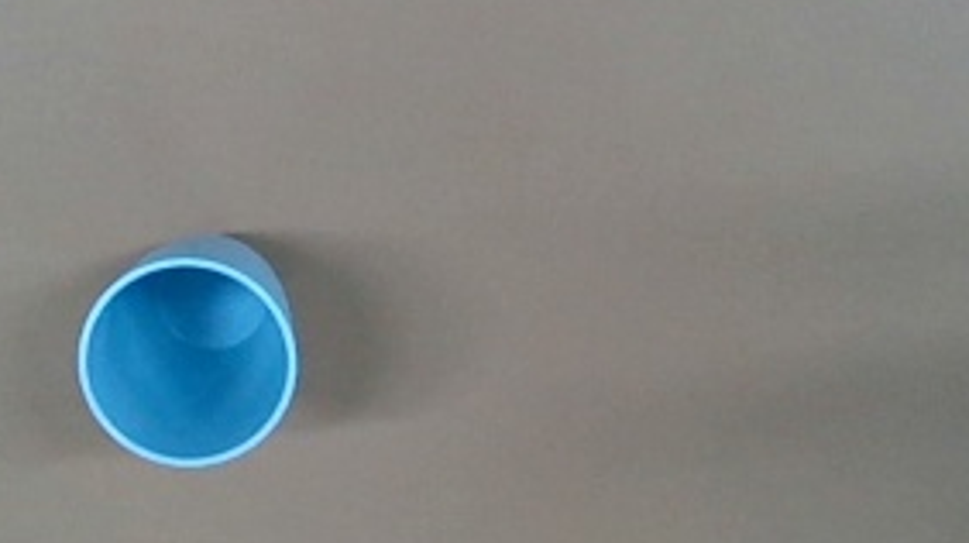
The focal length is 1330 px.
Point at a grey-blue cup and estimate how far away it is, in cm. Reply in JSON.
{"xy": [187, 348], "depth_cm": 57.4}
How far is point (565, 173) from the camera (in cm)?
57.0
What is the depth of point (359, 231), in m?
0.57
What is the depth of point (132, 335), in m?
0.56
